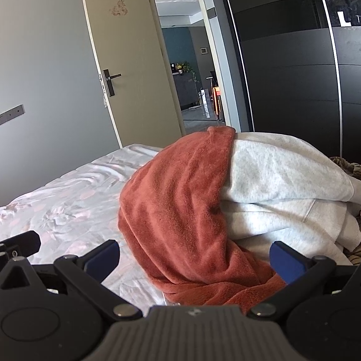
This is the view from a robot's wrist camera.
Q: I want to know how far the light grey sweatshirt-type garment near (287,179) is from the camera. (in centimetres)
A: roughly 39 cm
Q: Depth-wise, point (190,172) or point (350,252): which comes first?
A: point (350,252)
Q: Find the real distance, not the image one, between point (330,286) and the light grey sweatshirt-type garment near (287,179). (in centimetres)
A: roughly 34 cm
